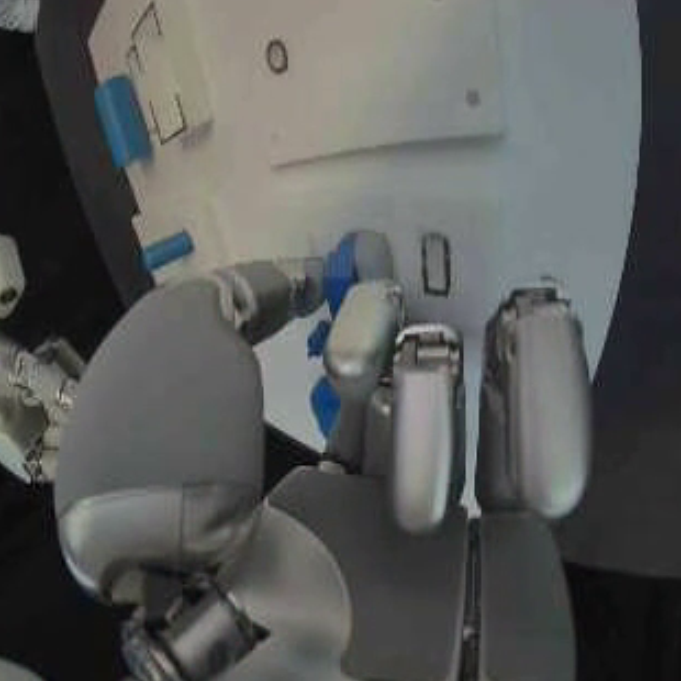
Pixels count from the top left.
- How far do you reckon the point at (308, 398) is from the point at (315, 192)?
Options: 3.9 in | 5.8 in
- 5.8 in
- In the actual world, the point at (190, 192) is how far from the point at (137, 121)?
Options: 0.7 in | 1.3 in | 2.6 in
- 2.6 in
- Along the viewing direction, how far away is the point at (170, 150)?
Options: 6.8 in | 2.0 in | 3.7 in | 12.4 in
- 6.8 in
